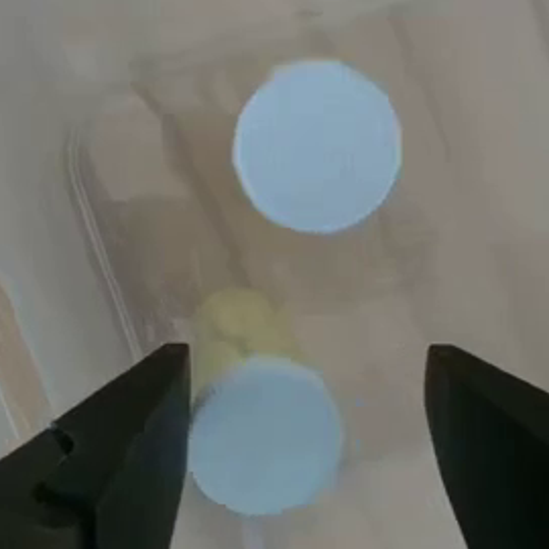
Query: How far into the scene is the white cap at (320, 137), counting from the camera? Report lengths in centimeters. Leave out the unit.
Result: 10.2
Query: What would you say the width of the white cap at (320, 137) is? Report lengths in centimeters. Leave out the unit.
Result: 2.6
